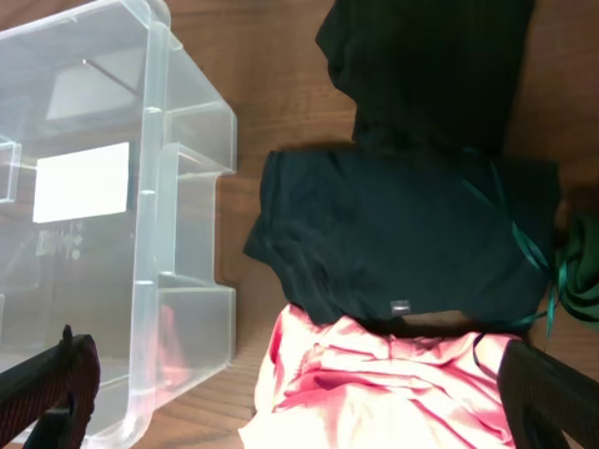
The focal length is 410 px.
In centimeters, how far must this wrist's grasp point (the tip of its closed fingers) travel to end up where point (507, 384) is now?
4.9

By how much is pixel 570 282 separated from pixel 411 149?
0.422ft

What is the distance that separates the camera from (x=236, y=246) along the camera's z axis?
35.0 cm

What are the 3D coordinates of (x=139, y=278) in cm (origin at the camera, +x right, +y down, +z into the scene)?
(-8.6, 2.9, 21.7)

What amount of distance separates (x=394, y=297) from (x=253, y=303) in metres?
0.123

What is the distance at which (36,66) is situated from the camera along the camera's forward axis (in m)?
0.315

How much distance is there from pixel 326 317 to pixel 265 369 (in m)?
0.060

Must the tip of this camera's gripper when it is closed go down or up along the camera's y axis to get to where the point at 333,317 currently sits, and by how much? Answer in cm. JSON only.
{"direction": "down", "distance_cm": 3.1}

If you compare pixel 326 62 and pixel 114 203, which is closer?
pixel 326 62

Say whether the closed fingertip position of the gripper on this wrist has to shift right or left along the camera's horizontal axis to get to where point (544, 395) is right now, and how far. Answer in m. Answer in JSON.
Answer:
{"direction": "right", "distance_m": 0.049}

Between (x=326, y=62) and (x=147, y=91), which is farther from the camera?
(x=326, y=62)

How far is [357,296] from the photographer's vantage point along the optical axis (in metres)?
0.278

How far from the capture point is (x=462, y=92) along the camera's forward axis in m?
0.268

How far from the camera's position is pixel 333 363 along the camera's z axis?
275 mm

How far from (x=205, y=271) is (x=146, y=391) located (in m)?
0.117

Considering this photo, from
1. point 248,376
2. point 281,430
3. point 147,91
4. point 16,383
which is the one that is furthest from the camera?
point 248,376

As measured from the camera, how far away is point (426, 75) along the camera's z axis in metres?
0.262

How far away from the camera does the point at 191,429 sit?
33.6 centimetres

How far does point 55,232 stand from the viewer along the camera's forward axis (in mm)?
417

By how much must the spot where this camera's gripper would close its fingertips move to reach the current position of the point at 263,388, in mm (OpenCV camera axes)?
(-25, 85, 199)

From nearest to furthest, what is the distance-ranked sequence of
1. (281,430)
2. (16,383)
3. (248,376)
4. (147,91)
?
1. (16,383)
2. (147,91)
3. (281,430)
4. (248,376)

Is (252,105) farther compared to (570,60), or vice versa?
(252,105)

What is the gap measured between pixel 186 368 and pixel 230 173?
172 millimetres

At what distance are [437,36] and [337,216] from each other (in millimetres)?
137

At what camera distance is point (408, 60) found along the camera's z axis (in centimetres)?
25.9

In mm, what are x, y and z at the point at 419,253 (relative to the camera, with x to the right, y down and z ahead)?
(79, 19, 265)

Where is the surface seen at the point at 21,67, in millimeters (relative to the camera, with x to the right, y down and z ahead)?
(-219, -123, 314)
